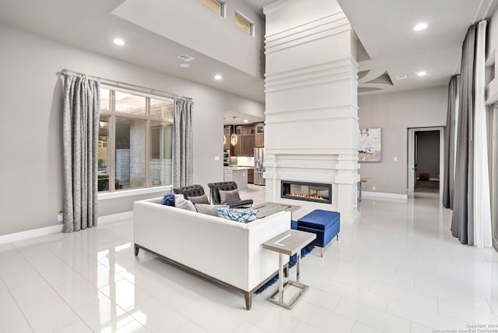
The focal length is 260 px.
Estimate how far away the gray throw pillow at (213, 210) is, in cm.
291.8
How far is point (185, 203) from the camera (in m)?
3.119
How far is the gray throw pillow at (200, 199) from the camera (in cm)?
461.3
